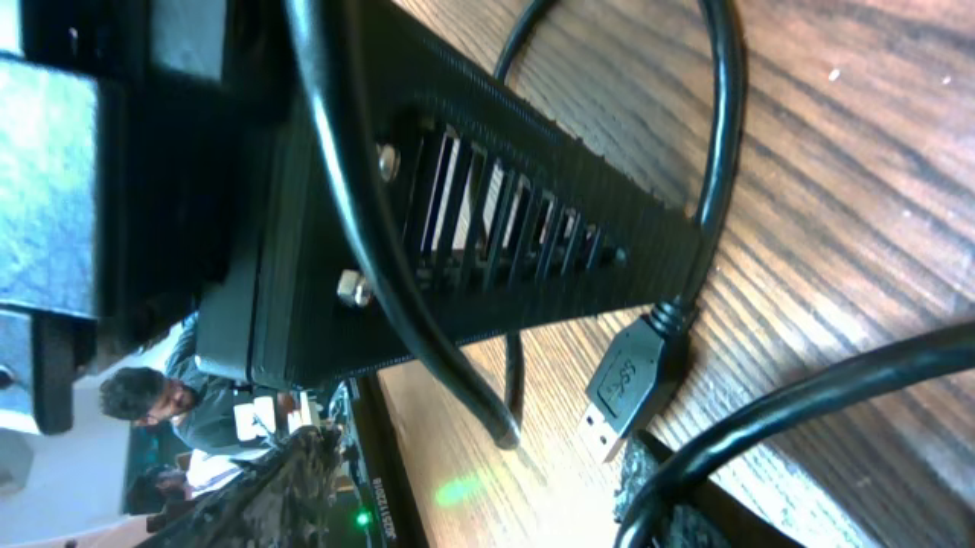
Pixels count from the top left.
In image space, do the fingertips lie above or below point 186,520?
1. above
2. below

1.

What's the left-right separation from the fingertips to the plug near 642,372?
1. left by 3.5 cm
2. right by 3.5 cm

2.

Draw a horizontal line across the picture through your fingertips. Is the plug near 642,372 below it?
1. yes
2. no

2.

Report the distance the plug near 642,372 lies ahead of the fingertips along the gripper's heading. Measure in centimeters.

1.9 cm

